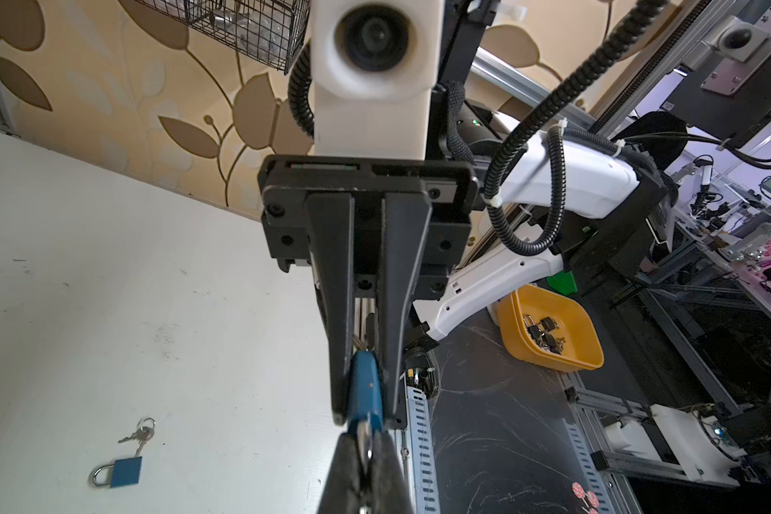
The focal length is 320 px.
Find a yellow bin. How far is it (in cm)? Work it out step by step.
Location: (535, 301)
Opposite edges: (497, 314), (599, 344)
Size in the image = √((599 − 497)² + (344 − 314)²) = 106 px
True size ≈ 25.1 cm
Depth = focal length × true size / size in the image = 320 × 25.1 / 106 = 75.8 cm
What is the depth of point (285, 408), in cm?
45.3
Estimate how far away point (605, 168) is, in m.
0.306
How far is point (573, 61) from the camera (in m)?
0.524
